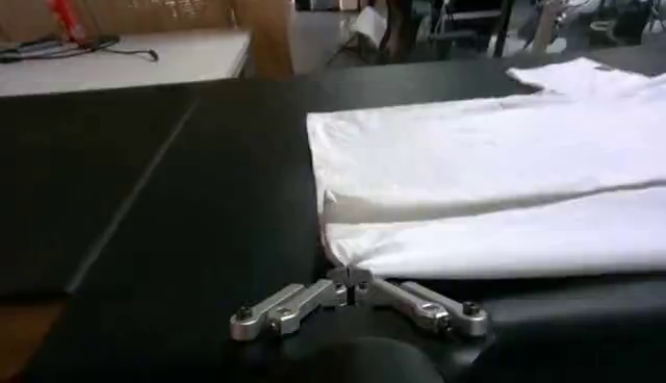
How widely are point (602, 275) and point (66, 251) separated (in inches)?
17.72

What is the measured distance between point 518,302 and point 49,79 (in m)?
1.085

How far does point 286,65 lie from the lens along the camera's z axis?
1163 millimetres

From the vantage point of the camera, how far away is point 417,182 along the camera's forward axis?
356mm

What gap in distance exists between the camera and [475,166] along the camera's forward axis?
1.231ft

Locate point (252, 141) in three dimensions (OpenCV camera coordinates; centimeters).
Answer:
(-10.9, -7.1, 48.1)

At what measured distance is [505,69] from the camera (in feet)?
2.043

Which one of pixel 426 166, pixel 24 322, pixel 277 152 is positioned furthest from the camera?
pixel 277 152

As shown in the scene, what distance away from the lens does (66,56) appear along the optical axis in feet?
3.308

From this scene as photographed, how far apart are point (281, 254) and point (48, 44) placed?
4.402ft

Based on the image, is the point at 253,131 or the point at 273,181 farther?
the point at 253,131

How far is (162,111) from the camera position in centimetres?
58.6

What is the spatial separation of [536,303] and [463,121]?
28.1cm

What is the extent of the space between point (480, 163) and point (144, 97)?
0.610m

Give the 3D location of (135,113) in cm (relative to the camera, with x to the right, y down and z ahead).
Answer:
(-33.7, -13.5, 59.0)

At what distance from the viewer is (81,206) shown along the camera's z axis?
382 millimetres

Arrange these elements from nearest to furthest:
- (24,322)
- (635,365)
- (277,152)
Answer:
(635,365) → (24,322) → (277,152)

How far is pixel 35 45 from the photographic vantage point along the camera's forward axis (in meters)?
1.135

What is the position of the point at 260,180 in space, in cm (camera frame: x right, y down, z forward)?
(-8.1, -1.3, 40.1)

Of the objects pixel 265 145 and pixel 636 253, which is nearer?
pixel 636 253

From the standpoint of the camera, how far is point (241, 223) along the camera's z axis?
342 mm

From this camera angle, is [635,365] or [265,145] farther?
[265,145]

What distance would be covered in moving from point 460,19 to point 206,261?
13.328 feet
